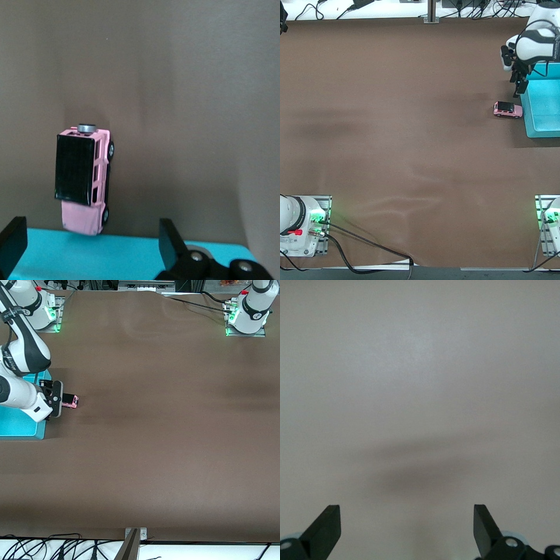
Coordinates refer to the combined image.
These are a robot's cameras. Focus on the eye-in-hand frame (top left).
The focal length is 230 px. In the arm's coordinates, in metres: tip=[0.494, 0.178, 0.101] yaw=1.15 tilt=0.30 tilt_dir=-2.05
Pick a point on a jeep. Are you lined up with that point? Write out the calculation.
Jeep: pixel (85, 178)
Going straight down, the gripper lands at: (124, 186)
Offset right in the picture ≈ -0.028 m
Offset up in the picture ≈ 0.018 m
Picture right, in the arm's axes = (cos(yaw), sin(yaw)) = (cos(1.15), sin(1.15)) = (0.408, 0.913)
Picture up, in the arm's axes = (-sin(yaw), cos(yaw)) = (-0.913, 0.408)
Move = offset right · picture right + offset up · picture up = -0.028 · (0.408, 0.913) + 0.018 · (-0.913, 0.408) = (-0.028, -0.018) m
New position = tip + move = (0.494, 0.178) + (-0.028, -0.018) = (0.466, 0.160) m
Length of the move = √((-0.028)² + (-0.018)²) = 0.033 m
Lined up (within 0.02 m)? 0.033 ≥ 0.02, so no
